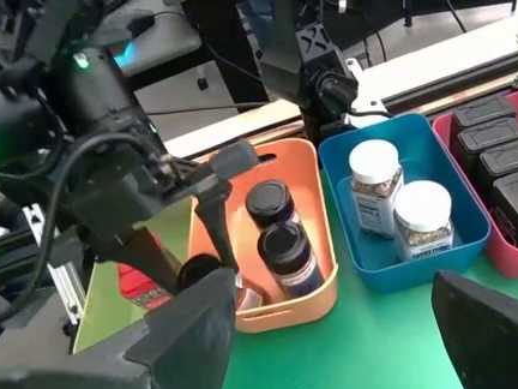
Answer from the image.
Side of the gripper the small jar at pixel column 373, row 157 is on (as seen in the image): right
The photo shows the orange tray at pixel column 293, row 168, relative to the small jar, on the left.
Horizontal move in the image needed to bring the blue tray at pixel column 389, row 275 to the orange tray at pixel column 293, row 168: left.
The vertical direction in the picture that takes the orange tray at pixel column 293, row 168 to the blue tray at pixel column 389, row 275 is down.
